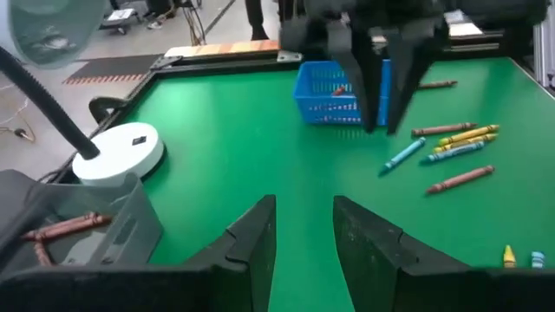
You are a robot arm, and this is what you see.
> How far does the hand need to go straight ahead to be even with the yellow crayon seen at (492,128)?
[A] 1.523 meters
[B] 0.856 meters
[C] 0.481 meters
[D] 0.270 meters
D
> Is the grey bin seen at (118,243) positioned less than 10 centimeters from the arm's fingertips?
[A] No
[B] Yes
A
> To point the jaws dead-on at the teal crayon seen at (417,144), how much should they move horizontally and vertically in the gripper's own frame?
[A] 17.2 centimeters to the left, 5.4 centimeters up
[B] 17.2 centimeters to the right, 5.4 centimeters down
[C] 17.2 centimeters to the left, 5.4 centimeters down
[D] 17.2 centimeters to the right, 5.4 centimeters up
B
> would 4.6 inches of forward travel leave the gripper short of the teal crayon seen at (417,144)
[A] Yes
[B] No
A
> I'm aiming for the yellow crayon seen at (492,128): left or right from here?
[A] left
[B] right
B
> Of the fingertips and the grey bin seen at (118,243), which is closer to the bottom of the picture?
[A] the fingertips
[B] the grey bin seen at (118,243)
B
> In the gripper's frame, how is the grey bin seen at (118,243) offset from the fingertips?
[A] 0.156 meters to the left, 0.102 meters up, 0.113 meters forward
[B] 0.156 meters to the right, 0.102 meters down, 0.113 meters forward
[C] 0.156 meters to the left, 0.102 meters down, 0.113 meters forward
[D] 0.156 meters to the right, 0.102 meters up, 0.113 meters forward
C
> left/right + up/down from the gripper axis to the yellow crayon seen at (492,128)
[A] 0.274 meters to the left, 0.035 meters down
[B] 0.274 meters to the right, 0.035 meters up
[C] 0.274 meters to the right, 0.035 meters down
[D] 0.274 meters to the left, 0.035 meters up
C
